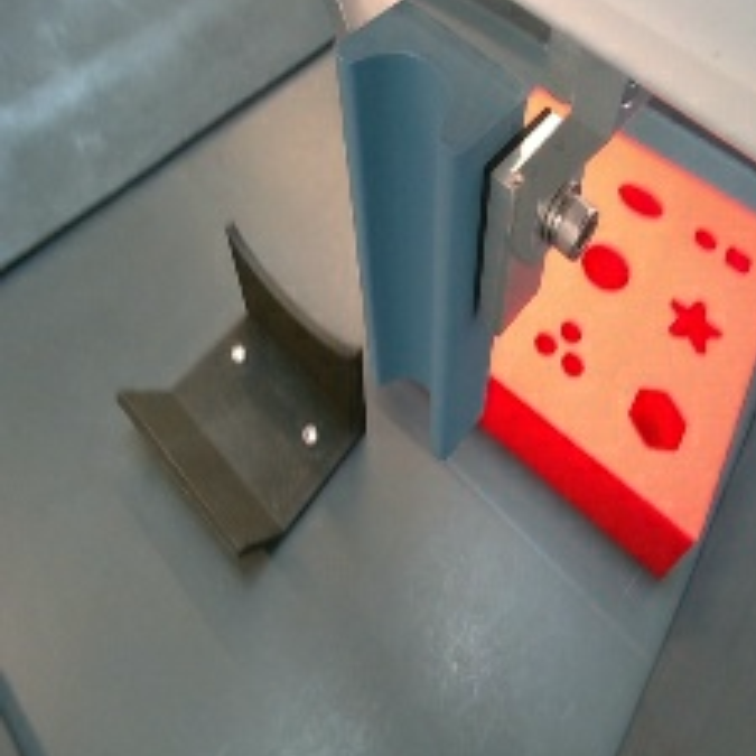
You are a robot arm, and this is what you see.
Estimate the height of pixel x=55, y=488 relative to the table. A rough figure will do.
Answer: 0 centimeters
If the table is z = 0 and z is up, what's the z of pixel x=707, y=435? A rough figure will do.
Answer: 5 centimeters
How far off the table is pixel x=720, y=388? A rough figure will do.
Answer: 5 centimeters
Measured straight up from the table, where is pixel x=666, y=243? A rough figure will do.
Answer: 5 centimeters
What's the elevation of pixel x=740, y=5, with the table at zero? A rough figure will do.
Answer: 30 centimeters
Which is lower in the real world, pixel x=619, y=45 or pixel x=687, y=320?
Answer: pixel x=687, y=320
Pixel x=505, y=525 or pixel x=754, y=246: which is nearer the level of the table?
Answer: pixel x=505, y=525
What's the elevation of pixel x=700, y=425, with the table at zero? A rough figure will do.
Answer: 5 centimeters
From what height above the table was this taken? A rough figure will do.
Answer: 33 centimeters
